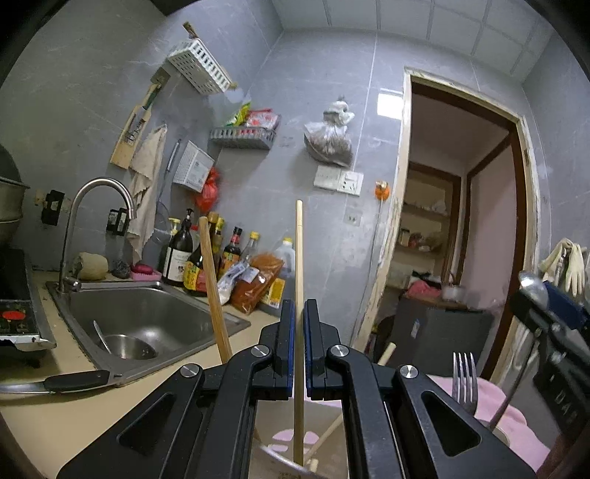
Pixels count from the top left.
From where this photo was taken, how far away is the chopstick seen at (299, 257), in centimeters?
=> 14.5 centimeters
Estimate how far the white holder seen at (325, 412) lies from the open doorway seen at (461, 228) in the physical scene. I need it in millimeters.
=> 2158 millimeters
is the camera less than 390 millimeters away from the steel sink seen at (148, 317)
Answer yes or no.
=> No
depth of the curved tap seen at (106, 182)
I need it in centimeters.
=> 31.7 centimeters
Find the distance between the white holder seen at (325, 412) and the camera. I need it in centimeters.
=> 11.9 centimeters
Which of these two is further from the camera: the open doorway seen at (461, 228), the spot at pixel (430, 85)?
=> The open doorway seen at (461, 228)
